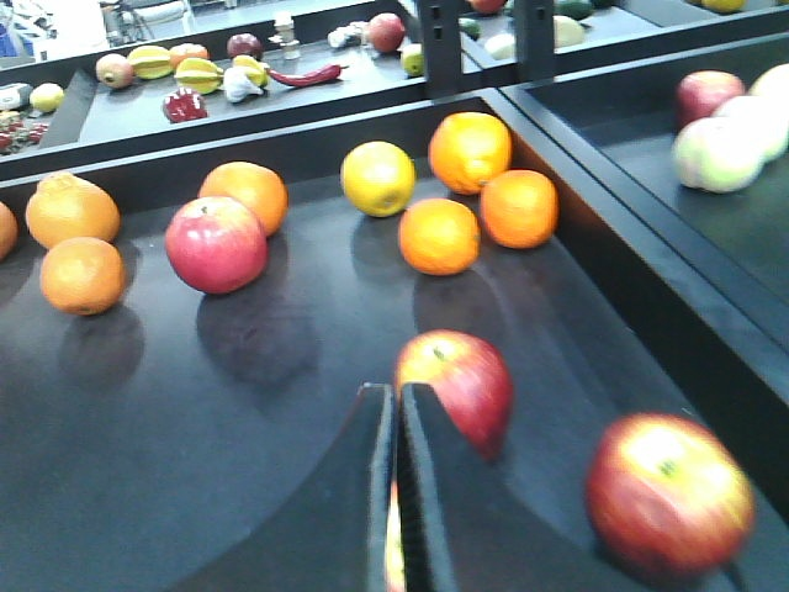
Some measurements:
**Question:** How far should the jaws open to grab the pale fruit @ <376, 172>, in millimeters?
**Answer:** 85 mm

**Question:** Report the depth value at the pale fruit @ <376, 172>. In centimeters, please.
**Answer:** Maybe 66.6 cm.

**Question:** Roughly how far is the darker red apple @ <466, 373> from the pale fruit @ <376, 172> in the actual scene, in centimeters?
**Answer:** Somewhere around 35.4 cm.

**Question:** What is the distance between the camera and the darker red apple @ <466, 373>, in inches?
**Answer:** 14.3 in from the camera.

